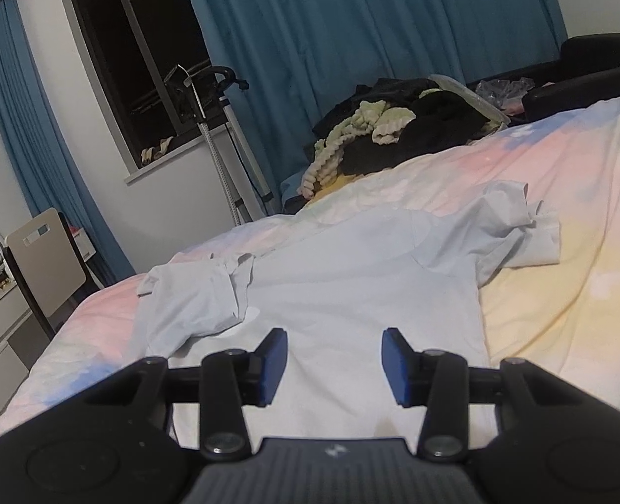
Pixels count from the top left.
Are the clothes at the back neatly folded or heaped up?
Heaped up
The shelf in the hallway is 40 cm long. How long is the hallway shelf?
The hallway shelf is 40 cm long.
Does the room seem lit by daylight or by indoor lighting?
Indoor lighting
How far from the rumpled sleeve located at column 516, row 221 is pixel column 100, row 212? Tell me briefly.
Roughly 2056 millimetres in a straight line.
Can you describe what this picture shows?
A pale shirt is spread out on a bed with a pastel cover, seen past a black gripper, with a pile of clothes and blue curtains behind.
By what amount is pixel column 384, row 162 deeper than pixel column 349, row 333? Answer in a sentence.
The gap is 856 millimetres.
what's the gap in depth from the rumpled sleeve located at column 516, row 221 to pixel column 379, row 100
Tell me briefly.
About 983 millimetres further away.
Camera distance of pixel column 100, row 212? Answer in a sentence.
It's about 1829 millimetres away.
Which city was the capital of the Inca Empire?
Cusco
